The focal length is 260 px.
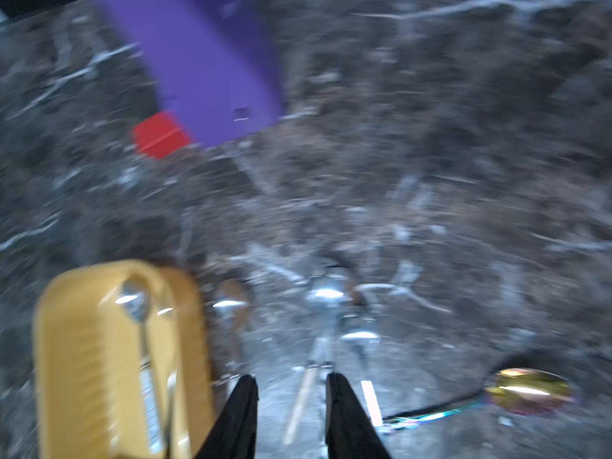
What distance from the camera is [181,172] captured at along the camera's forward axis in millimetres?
295

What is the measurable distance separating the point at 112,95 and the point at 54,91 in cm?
10.5

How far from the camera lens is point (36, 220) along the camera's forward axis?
0.333m

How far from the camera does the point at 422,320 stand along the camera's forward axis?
0.787 ft

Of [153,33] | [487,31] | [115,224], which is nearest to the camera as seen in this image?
[153,33]

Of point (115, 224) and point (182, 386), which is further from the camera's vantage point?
point (115, 224)

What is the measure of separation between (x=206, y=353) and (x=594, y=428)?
0.336 metres

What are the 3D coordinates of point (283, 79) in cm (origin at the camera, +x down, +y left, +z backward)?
(-14.7, 2.4, -27.6)

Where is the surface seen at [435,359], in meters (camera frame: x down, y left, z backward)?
(0.107, -0.113, -0.236)

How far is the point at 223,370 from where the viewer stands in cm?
27.1

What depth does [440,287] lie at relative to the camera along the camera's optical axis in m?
0.239

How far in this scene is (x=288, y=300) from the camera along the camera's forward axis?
0.863 feet

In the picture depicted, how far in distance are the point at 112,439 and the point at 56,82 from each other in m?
0.443

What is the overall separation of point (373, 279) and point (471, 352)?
0.097m

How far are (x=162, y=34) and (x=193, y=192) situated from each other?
15.5 centimetres

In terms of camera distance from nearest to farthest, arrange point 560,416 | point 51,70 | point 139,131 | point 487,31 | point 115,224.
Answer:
1. point 560,416
2. point 487,31
3. point 139,131
4. point 115,224
5. point 51,70

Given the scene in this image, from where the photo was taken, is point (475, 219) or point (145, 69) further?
point (145, 69)

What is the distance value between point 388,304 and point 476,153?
147mm

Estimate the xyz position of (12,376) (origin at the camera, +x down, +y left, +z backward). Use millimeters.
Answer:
(189, 406, -326)

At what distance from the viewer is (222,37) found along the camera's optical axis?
0.173 meters

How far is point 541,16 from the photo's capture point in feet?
0.787

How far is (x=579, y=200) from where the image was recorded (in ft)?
0.741
